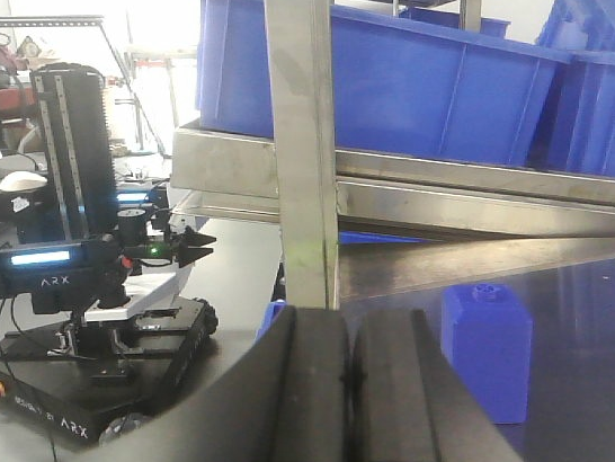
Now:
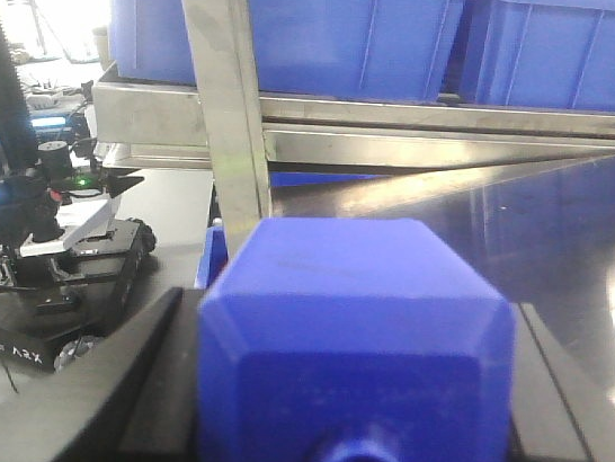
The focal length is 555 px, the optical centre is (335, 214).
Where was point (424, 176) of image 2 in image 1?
[508, 242]
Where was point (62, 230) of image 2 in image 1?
[128, 298]
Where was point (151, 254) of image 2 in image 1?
[211, 336]
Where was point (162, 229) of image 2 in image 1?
[225, 312]
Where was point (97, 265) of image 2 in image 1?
[157, 341]
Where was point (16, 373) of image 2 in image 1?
[60, 447]
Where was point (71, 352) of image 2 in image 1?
[117, 428]
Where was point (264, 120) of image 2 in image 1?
[338, 172]
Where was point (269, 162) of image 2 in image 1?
[340, 216]
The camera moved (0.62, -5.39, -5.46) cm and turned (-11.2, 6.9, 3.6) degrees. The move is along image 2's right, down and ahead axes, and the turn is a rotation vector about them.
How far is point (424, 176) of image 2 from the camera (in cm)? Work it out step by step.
In image 1: (508, 242)
Lens distortion: small
Corrected for the turn = (508, 242) rotated by (11.2, -6.9, -3.6) degrees = (436, 125)
Disparity in y = 125 − 176 = -51 px
Pixels from centre = 125 − 214 = -89 px
Depth = (focal length × move down − pixels from centre × move ahead) ÷ disparity = (555 × (-5.39) − (-89) × (-5.46)) ÷ (-51) = (-2991.45 − 485.94) ÷ (-51) = -3477.39 ÷ (-51) = 68.2 cm
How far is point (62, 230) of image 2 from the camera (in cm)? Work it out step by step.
In image 1: (128, 298)
Lens distortion: small
Corrected for the turn = (128, 298) rotated by (11.2, -6.9, -3.6) degrees = (54, 206)
Disparity in y = 206 − 230 = -24 px
Pixels from centre = 206 − 214 = -8 px
Depth = (focal length × move down − pixels from centre × move ahead) ÷ disparity = (555 × (-5.39) − (-8) × (-5.46)) ÷ (-24) = (-2991.45 − 43.68) ÷ (-24) = -3035.13 ÷ (-24) = 126.5 cm
